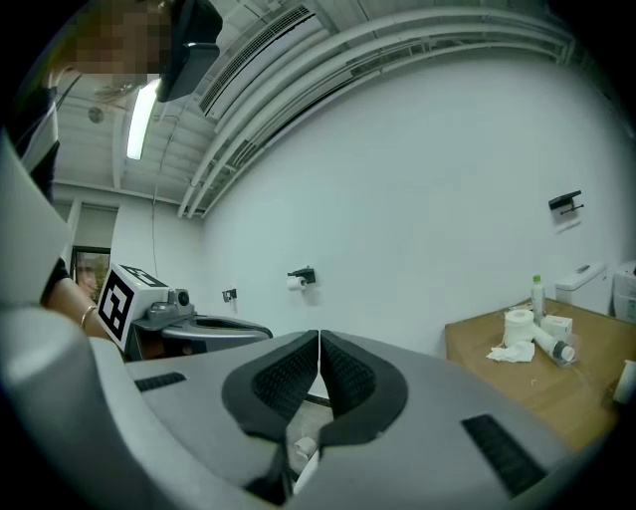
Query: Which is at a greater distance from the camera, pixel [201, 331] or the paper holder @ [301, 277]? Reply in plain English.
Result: Of pixel [201, 331] and the paper holder @ [301, 277], the one sitting further away is the paper holder @ [301, 277].
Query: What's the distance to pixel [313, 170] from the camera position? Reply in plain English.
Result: The camera depth at pixel [313, 170] is 42.9 inches.
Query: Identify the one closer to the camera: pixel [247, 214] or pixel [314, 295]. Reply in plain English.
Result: Checking pixel [247, 214] against pixel [314, 295], the one with less depth is pixel [314, 295].
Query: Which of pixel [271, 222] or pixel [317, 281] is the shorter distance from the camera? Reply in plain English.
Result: When pixel [271, 222] and pixel [317, 281] are compared by distance to the camera, the closer is pixel [317, 281].
